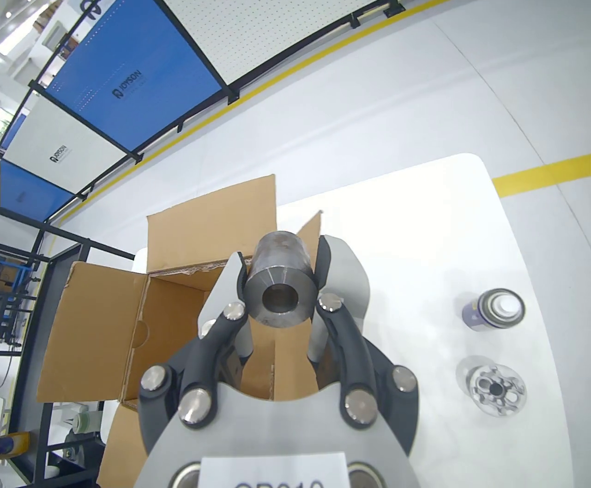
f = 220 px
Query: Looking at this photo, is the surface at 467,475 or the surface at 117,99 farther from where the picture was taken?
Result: The farther one is the surface at 117,99.
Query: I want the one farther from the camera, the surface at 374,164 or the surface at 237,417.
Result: I think the surface at 374,164.
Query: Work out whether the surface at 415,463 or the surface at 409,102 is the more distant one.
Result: I'd go with the surface at 409,102.
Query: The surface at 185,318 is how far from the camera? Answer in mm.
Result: Looks like 496 millimeters.
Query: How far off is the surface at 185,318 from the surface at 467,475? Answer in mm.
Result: The distance is about 536 millimeters.
